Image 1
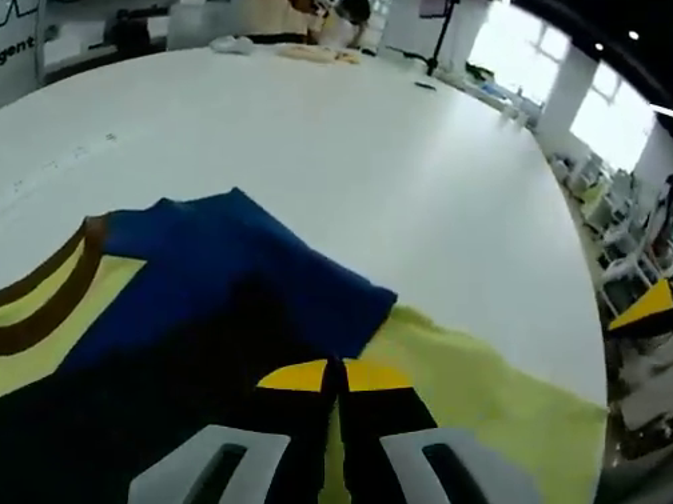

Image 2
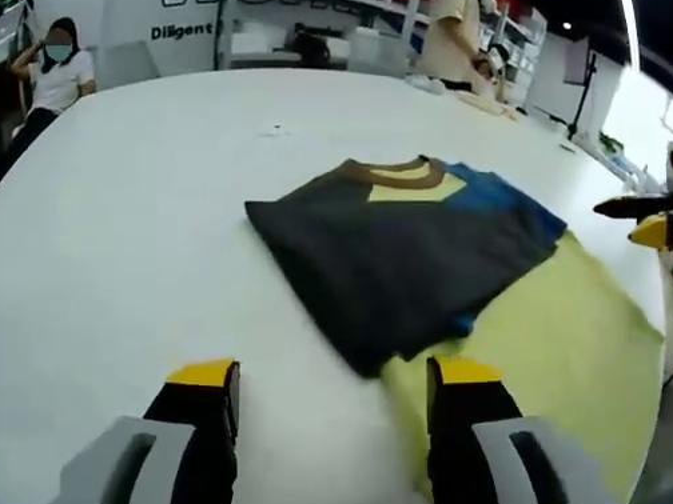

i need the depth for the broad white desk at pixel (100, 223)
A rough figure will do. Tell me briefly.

Somewhere near 18 cm.

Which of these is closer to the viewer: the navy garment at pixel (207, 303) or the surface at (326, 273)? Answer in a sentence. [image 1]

The navy garment at pixel (207, 303) is closer to the camera.

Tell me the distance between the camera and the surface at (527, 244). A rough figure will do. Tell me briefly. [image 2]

Its depth is about 24 cm.

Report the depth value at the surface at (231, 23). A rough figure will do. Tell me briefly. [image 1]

Around 155 cm.

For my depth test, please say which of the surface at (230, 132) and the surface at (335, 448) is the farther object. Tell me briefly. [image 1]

the surface at (230, 132)

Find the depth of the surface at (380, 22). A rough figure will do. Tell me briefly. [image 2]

224 cm from the camera.

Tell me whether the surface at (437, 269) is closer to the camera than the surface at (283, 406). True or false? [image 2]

False

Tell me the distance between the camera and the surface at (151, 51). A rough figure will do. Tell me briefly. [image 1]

The depth is 117 cm.

